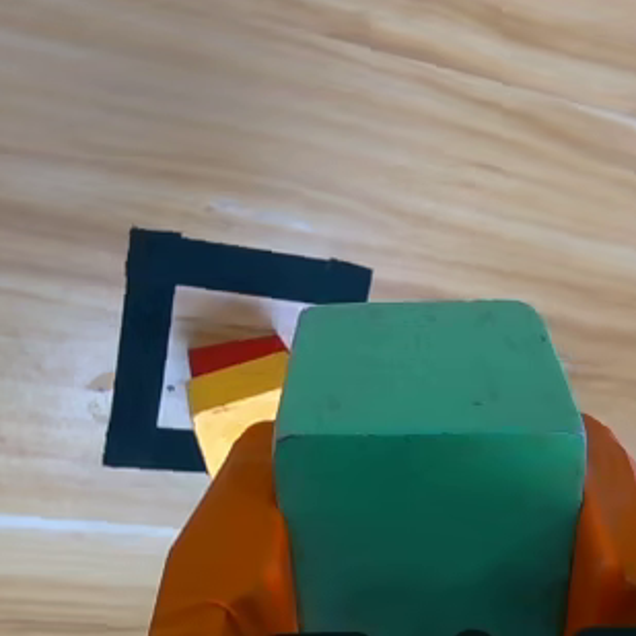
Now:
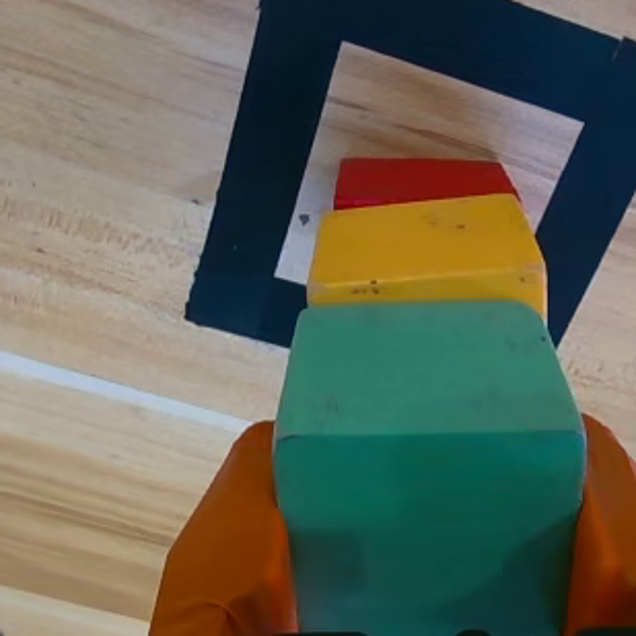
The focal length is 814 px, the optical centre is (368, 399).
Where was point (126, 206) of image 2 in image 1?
[57, 401]
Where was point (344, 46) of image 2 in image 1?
[177, 287]
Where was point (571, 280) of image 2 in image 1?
hidden
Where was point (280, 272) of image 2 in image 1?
[161, 424]
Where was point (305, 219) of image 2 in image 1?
[171, 387]
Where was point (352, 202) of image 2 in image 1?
[200, 371]
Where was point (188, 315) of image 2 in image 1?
[105, 462]
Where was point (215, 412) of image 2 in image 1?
[135, 525]
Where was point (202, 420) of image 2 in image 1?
[127, 533]
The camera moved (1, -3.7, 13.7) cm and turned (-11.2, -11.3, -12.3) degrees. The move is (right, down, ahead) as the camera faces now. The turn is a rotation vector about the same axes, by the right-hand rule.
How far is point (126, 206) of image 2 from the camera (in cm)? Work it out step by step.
In image 1: (57, 401)
Lens distortion: small
With the camera's turn undone = (57, 401) rotated by (11.2, 11.3, 12.3) degrees = (247, 196)
Parallax in x = 247 - 126 = 121 px
Pixels from centre = 247 - 368 = -121 px
Depth = (focal length · move right - pixels from centre · move ahead) / parallax = (814 · 1 - (-121) · 13.7) / 121 = (814 - (-1657.7)) / 121 = 2471.7 / 121 = 20.4 cm
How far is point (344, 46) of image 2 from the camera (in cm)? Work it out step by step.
In image 1: (177, 287)
Lens distortion: small
With the camera's turn undone = (177, 287) rotated by (11.2, 11.3, 12.3) degrees = (381, 101)
Parallax in y = 101 - 46 = 55 px
Pixels from centre = 101 - 399 = -298 px
Depth = (focal length · move down - pixels from centre · move ahead) / parallax = (814 · (-3.7) - (-298) · 13.7) / 55 = (-3011.8 - (-4082.6)) / 55 = 1070.8 / 55 = 19.5 cm
